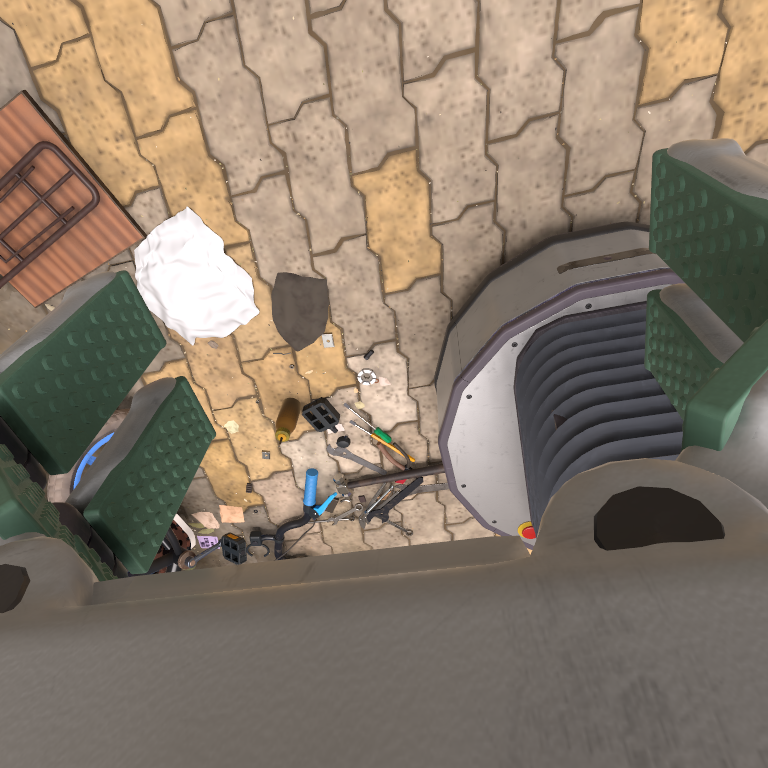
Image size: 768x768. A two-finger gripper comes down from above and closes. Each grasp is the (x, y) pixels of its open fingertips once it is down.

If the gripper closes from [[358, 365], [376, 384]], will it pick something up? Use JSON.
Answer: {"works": true}

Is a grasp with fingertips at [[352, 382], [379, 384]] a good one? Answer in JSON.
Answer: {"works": false, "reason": "slips"}

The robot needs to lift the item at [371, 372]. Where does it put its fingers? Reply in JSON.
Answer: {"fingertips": [[353, 372], [381, 376]]}

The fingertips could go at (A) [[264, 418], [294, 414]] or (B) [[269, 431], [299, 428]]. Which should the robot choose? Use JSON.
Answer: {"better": "B", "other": "misses"}

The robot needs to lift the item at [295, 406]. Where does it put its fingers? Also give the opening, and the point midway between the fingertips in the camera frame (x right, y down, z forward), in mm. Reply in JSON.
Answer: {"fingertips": [[272, 424], [296, 431]], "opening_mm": 51, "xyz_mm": [-205, 91, 1125]}

